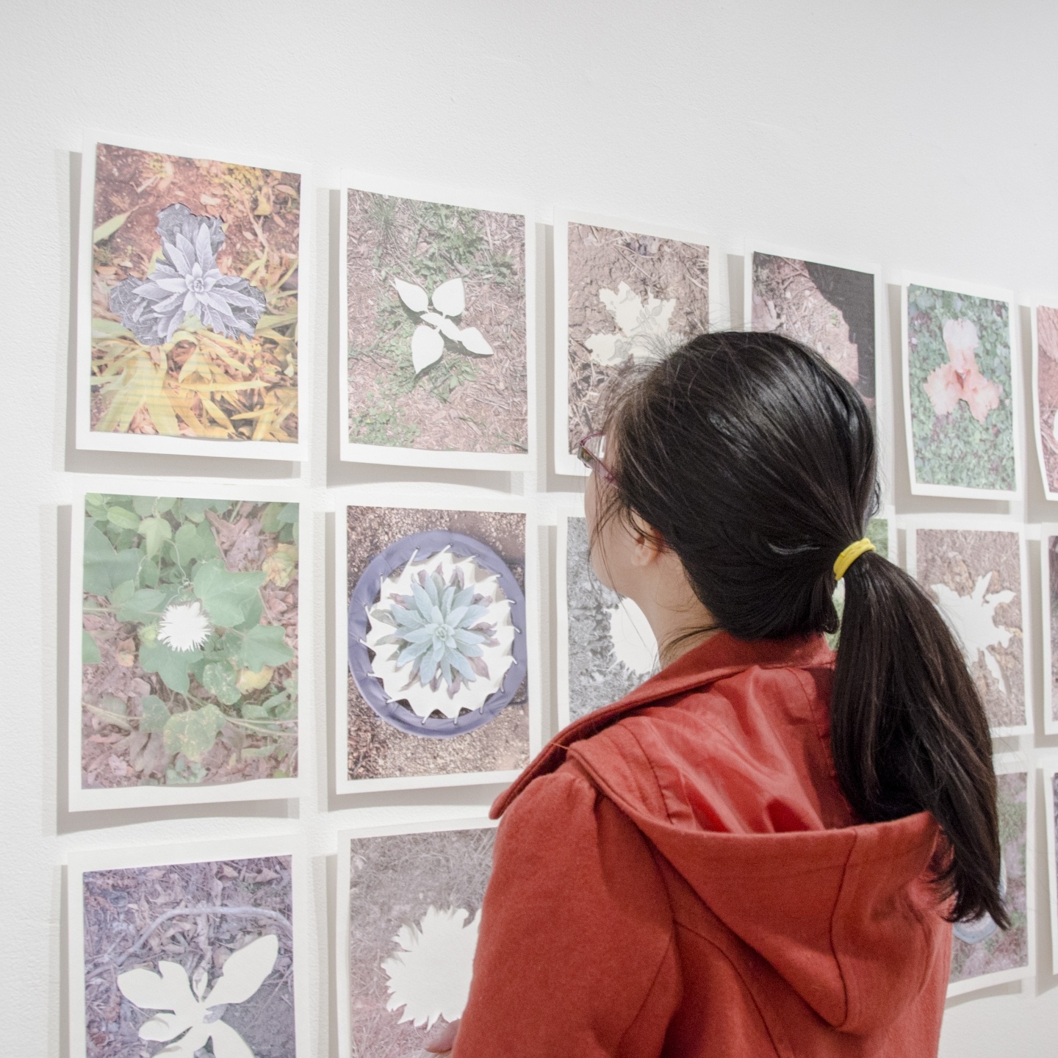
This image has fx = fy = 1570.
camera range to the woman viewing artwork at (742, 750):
113.8 cm
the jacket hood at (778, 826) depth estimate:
112.7 cm
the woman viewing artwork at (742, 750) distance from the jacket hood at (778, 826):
6.0 cm
